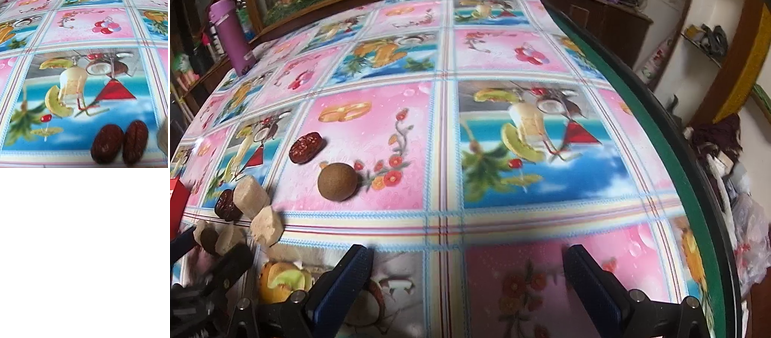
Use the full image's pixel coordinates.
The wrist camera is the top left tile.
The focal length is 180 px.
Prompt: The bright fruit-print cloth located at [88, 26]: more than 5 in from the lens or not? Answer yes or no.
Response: Yes

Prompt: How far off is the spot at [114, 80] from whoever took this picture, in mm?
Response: Depth: 164 mm.

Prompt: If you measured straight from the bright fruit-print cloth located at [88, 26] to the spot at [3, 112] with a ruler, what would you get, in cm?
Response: The distance is about 16.5 cm.

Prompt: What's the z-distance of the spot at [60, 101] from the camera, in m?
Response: About 0.153 m from the camera.

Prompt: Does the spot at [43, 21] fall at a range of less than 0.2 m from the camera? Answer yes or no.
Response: No

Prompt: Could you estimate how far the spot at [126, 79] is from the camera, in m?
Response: It's 0.163 m away.

